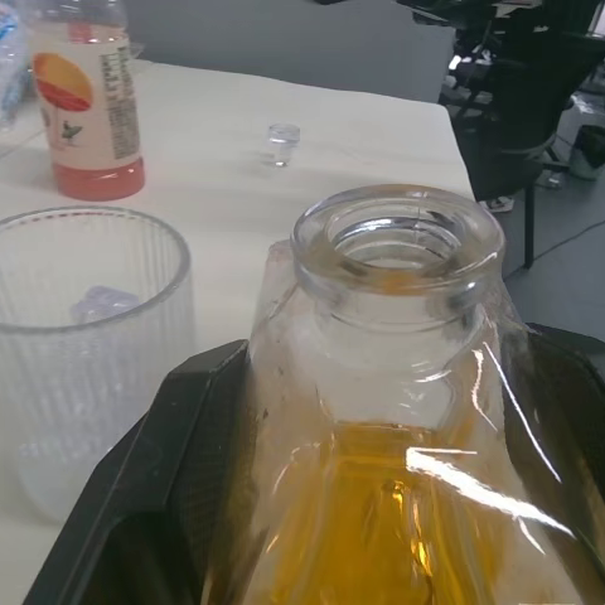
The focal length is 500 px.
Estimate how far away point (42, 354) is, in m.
0.13
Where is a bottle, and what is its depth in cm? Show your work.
Position in the image: (78, 38)
Opposite edges: (40, 103), (133, 92)
Size in the image = √((133 − 40)² + (103 − 92)²) = 94 px
True size ≈ 5.8 cm
Distance from the camera = focal length × true size ÷ size in the image = 500 × 5.8 ÷ 94 = 30.9 cm
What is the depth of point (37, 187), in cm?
35.4
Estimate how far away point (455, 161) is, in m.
0.50
